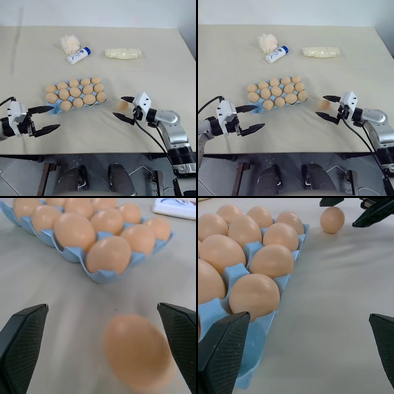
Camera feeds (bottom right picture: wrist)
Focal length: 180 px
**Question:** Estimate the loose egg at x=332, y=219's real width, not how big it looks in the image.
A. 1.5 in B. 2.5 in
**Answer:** A

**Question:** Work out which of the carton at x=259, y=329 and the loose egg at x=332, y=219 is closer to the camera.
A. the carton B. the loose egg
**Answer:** A

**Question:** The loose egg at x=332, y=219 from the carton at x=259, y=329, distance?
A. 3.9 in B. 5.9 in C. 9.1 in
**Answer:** C

